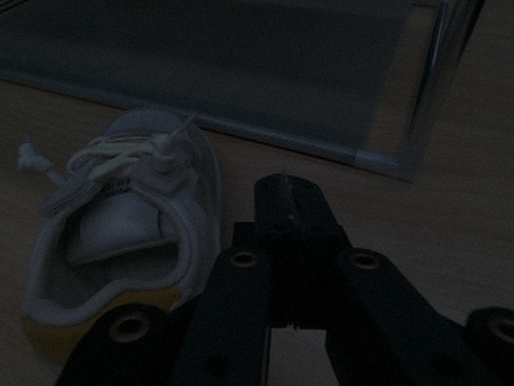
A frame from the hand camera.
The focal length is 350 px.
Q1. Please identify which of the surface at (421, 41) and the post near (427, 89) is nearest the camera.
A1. The post near (427, 89)

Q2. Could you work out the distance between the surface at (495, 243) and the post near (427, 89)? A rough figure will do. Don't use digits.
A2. Eight centimetres

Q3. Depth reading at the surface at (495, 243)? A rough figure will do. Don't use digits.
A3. Seventeen centimetres

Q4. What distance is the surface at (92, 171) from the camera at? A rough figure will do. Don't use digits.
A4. Thirteen centimetres

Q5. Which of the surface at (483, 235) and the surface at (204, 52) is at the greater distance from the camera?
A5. The surface at (204, 52)

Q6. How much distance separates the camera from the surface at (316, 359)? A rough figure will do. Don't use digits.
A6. Fourteen centimetres

